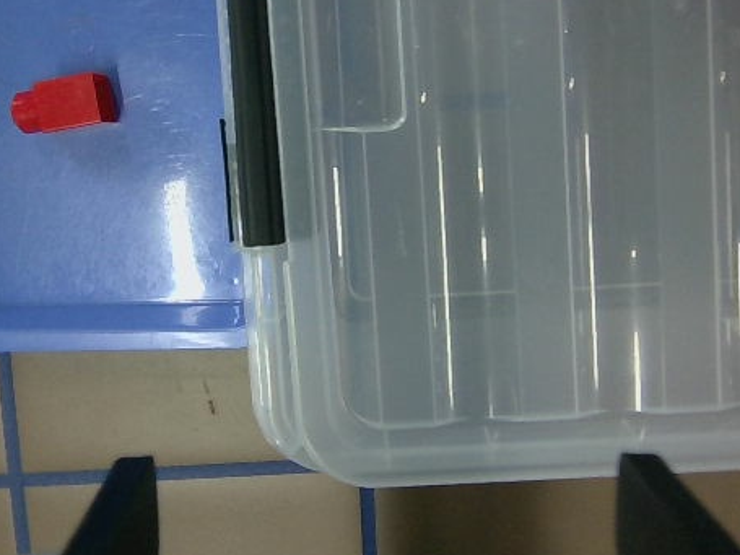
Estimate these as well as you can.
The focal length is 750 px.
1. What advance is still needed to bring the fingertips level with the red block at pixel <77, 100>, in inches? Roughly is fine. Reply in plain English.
Still 12 in.
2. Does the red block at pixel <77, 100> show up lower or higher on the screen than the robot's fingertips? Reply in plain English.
The red block at pixel <77, 100> is higher in the photo.
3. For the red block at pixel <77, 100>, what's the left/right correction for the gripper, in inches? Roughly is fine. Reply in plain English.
It's 7 in left.
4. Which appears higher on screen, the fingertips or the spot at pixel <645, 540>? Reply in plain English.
The fingertips are higher in the picture.
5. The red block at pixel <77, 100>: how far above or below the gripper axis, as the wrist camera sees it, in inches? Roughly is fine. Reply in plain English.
Should be 3 in up.
